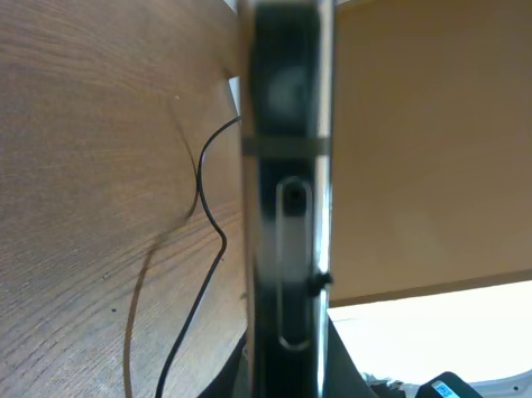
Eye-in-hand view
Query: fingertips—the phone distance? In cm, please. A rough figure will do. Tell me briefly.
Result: Distance from the fingertips to the phone: 7 centimetres.
